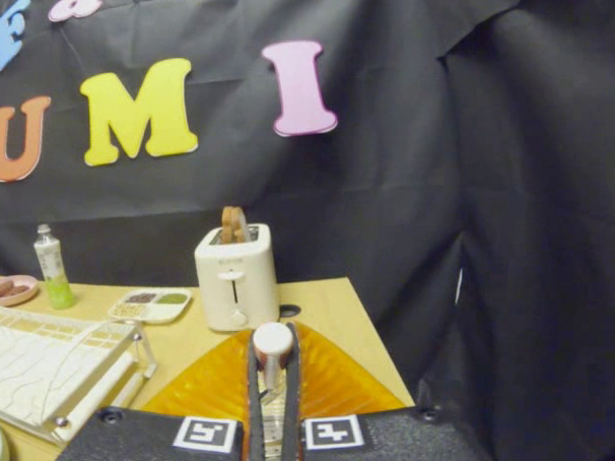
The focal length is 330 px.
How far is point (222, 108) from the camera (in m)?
0.805
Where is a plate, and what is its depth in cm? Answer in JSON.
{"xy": [18, 280], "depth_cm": 68.7}
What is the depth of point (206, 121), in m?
0.807
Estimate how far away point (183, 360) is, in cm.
40.3
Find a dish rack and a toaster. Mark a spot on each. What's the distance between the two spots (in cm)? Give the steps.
Dish rack: pixel (37, 367), depth ≈ 31.0 cm
Toaster: pixel (235, 265), depth ≈ 48.3 cm
Difference across the image ≈ 32.5 cm
Depth difference = 48.3 - 31.0 = 17.3 cm
Distance = √(difference across the image² + depth difference²) = √(32.5² + 17.3²) = 36.8 cm
